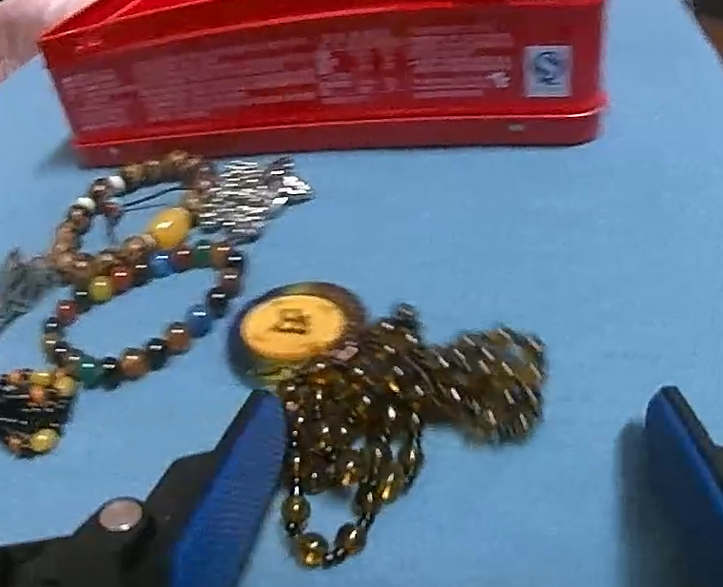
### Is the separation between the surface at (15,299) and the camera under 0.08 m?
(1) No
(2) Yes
(1)

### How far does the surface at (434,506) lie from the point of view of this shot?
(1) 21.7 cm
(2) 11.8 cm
(2)

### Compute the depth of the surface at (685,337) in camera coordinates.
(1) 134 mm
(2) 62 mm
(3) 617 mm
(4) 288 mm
(1)

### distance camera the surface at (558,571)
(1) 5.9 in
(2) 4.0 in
(2)

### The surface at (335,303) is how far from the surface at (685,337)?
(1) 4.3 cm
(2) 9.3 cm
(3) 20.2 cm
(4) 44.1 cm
(2)

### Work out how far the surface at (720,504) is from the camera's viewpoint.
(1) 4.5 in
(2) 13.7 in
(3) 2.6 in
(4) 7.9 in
(3)

